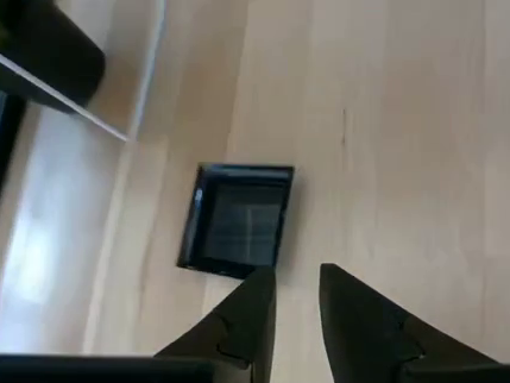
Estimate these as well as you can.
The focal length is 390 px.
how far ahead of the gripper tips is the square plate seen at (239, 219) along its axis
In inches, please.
4.1
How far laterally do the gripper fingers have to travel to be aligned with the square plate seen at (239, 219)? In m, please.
left: 0.018
